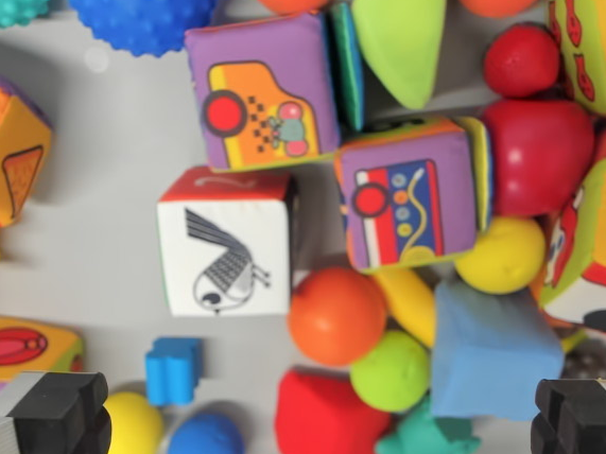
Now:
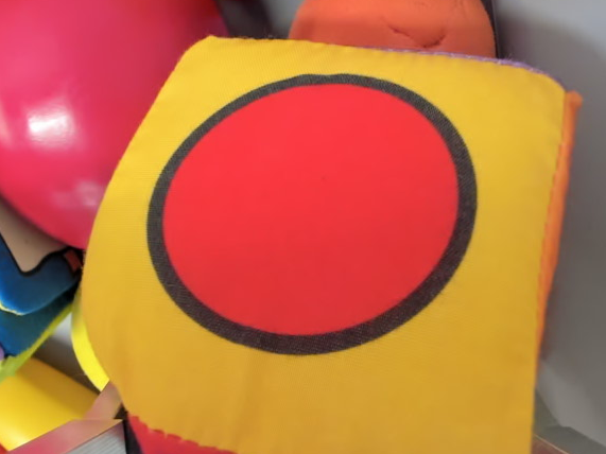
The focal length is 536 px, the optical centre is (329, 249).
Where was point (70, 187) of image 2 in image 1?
[532, 188]
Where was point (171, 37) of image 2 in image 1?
[585, 142]
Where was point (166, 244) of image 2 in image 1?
out of view
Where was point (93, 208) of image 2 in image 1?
[532, 198]
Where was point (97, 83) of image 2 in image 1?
[560, 154]
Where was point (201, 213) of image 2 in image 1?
out of view
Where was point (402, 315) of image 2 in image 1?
out of view
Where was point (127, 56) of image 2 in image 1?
[572, 147]
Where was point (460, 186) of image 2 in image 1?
out of view
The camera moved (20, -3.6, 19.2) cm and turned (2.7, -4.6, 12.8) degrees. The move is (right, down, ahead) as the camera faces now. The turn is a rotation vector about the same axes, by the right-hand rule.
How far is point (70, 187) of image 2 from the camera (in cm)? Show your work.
Match in image 1: (532, 188)
Lens distortion: small
Without the rotation = (532, 188) rotated by (-2.7, 4.6, -12.8) degrees = (564, 162)
Parallax in x = 564 - 70 = 494 px
Pixels from centre = 564 - 329 = 235 px
Depth = (focal length * move right - pixels from centre * move ahead) / parallax = (536 * 20 - 235 * 19.2) / 494 = (10720 - 4512) / 494 = 6208 / 494 = 12.6 cm
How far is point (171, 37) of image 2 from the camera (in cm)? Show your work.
Match in image 1: (585, 142)
Lens distortion: small
Without the rotation = (585, 142) rotated by (-2.7, 4.6, -12.8) degrees = (608, 104)
Parallax in x = 608 - 171 = 437 px
Pixels from centre = 608 - 329 = 279 px
Depth = (focal length * move right - pixels from centre * move ahead) / parallax = (536 * 20 - 279 * 19.2) / 437 = (10720 - 5356.8) / 437 = 5363.2 / 437 = 12.3 cm
